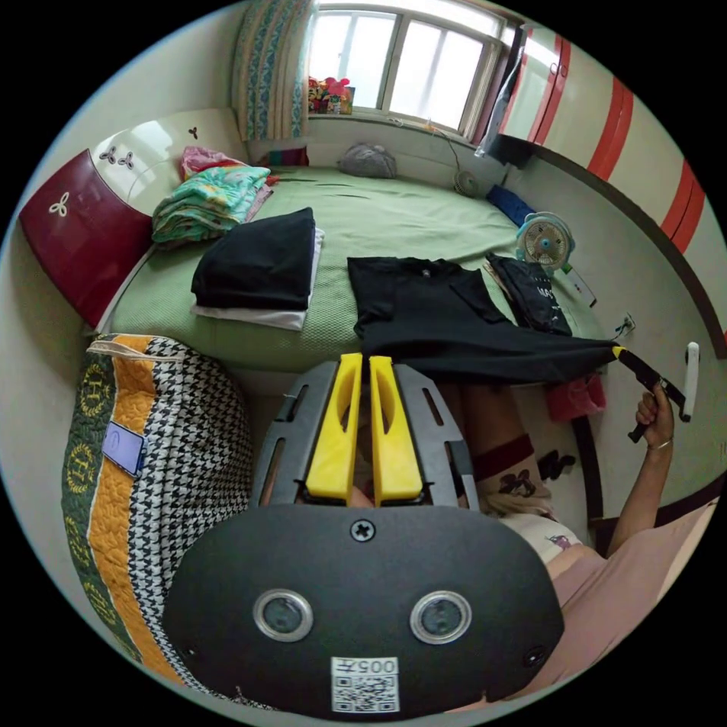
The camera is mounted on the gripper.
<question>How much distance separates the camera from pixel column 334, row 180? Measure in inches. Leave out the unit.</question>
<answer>46.5</answer>
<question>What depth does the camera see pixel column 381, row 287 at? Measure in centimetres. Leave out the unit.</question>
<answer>64.3</answer>
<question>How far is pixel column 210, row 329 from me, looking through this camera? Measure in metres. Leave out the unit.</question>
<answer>0.498</answer>
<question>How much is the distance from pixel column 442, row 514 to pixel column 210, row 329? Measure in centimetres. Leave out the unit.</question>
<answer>64.5</answer>
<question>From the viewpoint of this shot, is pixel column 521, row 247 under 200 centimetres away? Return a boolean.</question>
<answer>True</answer>
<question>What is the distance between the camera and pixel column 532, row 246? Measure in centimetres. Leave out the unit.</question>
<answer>87.5</answer>
